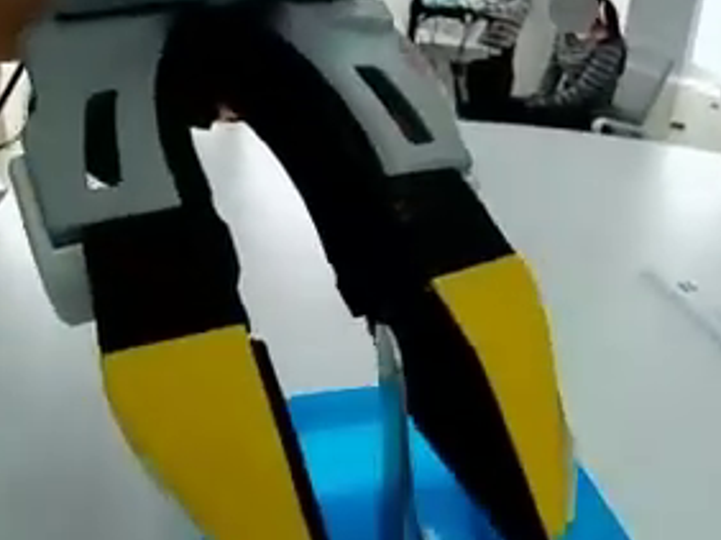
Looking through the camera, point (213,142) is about 64.9 cm away.
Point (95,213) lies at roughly 8.0 cm from the camera.
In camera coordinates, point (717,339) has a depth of 32.7 cm.
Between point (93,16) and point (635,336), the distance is 34.1 cm.
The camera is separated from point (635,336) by 32.2 cm.
